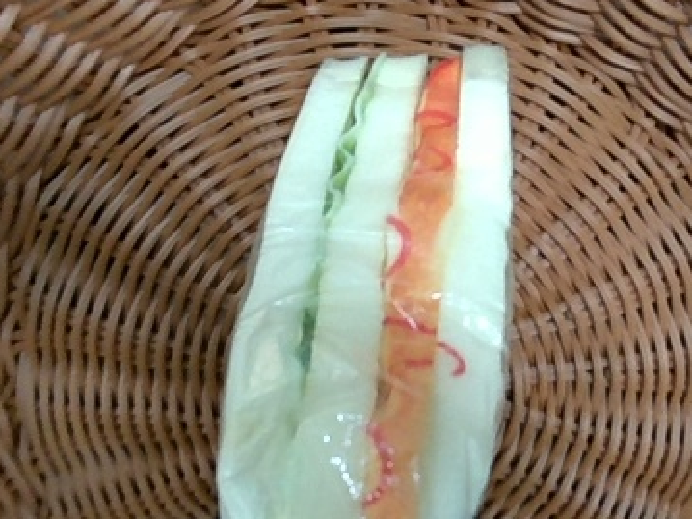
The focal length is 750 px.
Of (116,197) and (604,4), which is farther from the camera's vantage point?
(116,197)

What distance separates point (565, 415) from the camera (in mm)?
219

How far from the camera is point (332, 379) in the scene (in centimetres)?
13.9

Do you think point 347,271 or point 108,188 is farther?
point 108,188

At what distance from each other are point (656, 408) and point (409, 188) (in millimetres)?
114

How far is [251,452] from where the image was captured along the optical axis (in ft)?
0.440

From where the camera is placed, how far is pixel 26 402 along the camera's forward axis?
0.232 m

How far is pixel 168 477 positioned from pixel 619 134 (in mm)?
168

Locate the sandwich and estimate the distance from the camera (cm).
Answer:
(374,417), 13.5 cm

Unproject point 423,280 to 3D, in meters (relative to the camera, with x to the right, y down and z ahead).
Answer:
(0.015, 0.004, 0.148)

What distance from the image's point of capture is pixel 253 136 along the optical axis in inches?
8.61

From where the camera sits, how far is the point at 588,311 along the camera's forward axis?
21.4 cm

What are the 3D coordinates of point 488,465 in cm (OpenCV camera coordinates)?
(2.6, 3.8, 13.4)

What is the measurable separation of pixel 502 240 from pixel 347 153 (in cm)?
4.0

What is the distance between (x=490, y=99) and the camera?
172 mm

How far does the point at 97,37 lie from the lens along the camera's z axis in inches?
7.84

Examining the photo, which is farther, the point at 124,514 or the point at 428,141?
the point at 124,514

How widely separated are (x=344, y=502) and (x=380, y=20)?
139 mm
